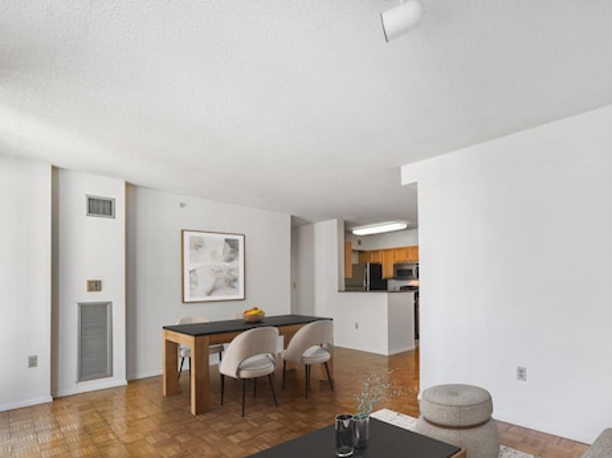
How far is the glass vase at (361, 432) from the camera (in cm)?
176.7
